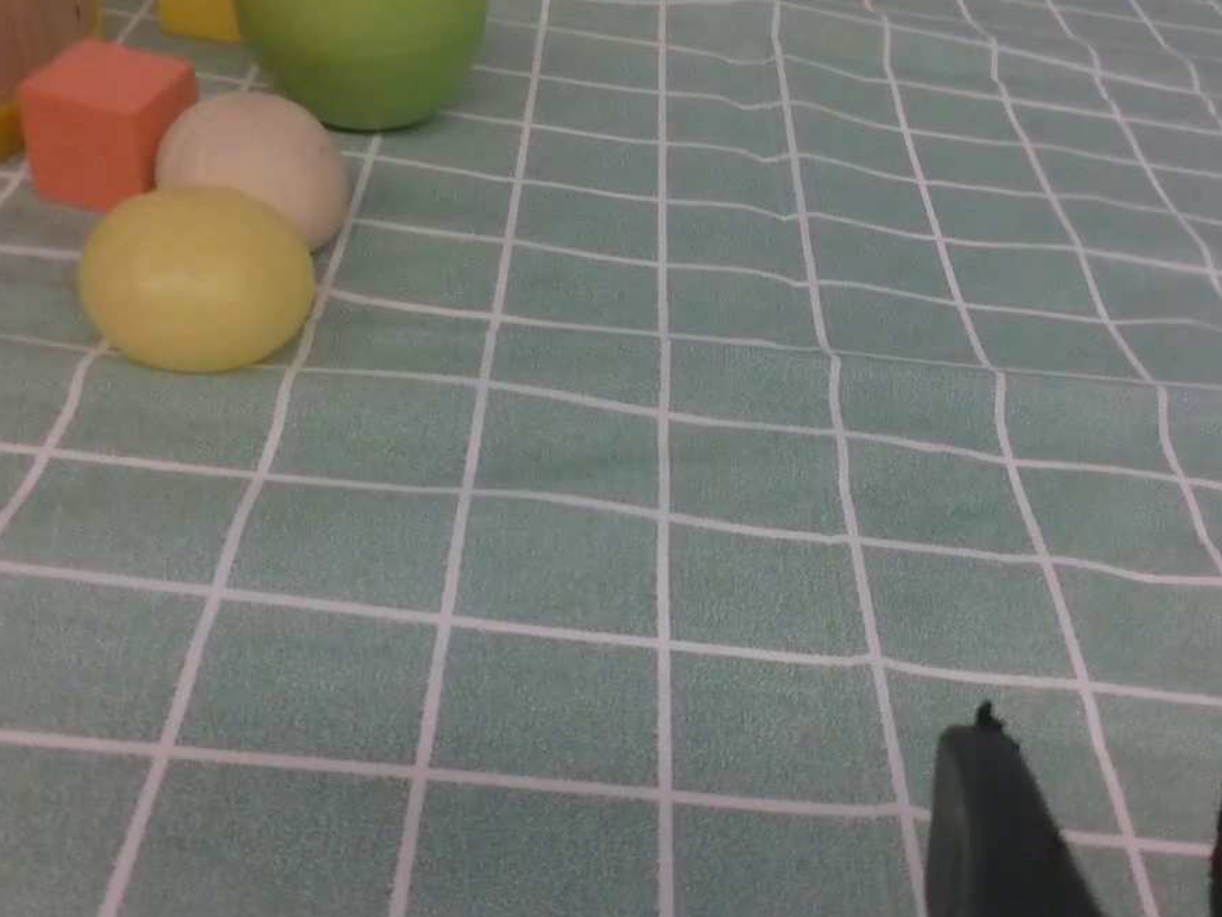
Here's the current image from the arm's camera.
**Question:** How broad is the yellow bun at (197, 284)? Report lengths in mm. Just the number.
**Answer:** 55

**Question:** What distance separates the yellow bun at (197, 284) from the camera? Report lengths in mm. Just the number.
**Answer:** 299

